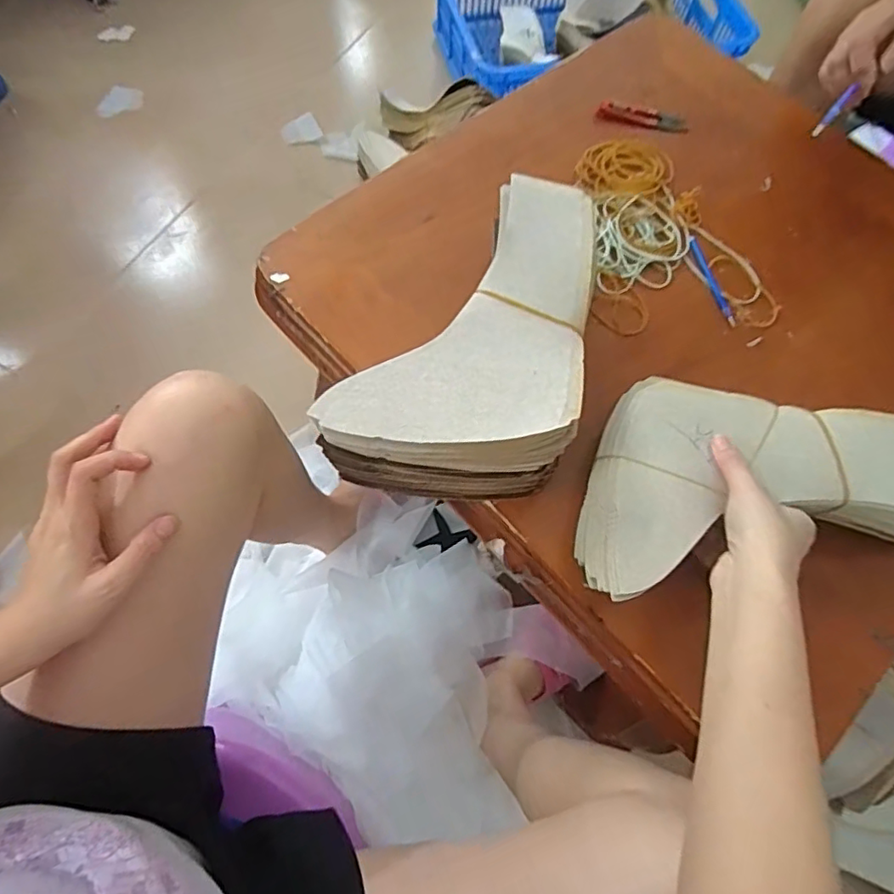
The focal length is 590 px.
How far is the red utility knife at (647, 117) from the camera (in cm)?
65.3
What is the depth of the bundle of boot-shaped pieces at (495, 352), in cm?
46.3
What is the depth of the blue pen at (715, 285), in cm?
57.6
